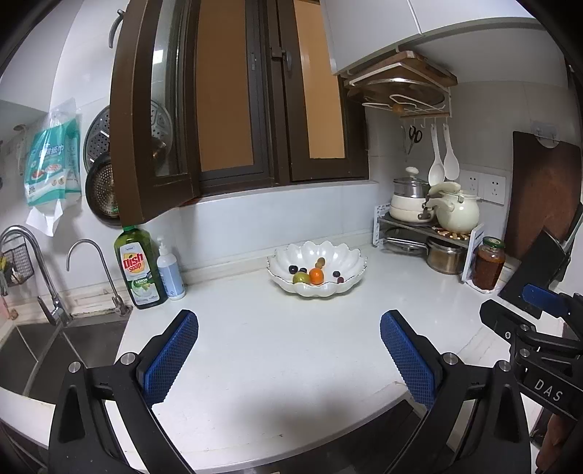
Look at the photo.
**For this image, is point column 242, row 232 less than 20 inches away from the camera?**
no

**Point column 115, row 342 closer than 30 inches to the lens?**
yes

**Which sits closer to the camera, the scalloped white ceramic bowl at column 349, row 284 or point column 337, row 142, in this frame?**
The scalloped white ceramic bowl at column 349, row 284 is the nearer one.

